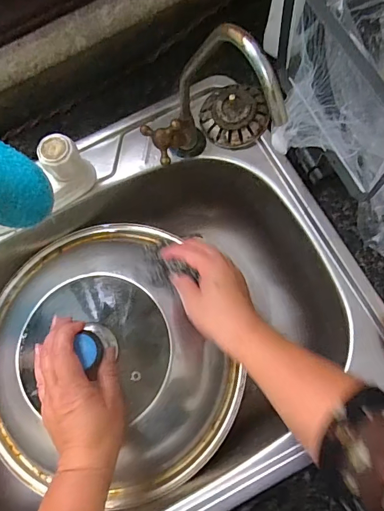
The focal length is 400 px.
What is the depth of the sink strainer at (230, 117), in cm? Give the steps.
Opposite edges: (199, 116), (269, 116)
Physical size ≈ 8.1 cm
Size in pixels = 269 − 199 = 70 px
Distance = focal length × physical size / size in pixels = 400 × 8.1 / 70 = 46.3 cm
